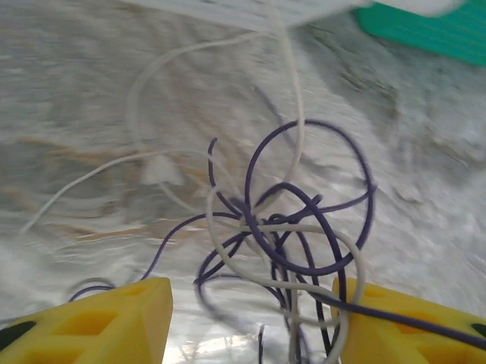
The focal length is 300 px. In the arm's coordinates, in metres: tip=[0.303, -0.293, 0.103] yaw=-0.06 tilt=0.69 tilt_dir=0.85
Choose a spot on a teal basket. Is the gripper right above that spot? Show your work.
Teal basket: pixel (454, 34)
Where the gripper would land: (182, 254)
Offset right in the picture ≈ 0.183 m
Offset up in the picture ≈ 0.150 m
Picture right, in the arm's axes = (cos(yaw), sin(yaw)) = (cos(-0.06), sin(-0.06)) = (0.998, -0.060)
Picture up, in the arm's axes = (-sin(yaw), cos(yaw)) = (0.060, 0.998)
Move = offset right × picture right + offset up × picture up = 0.183 × (0.998, -0.060) + 0.150 × (0.060, 0.998) = (0.192, 0.139) m
Goal = tip + move = (0.303, -0.293) + (0.192, 0.139) = (0.495, -0.154) m
Length of the move = √(0.192² + 0.139²) = 0.237 m
Lined up (within 0.02 m)? 0.237 ≥ 0.02, so no
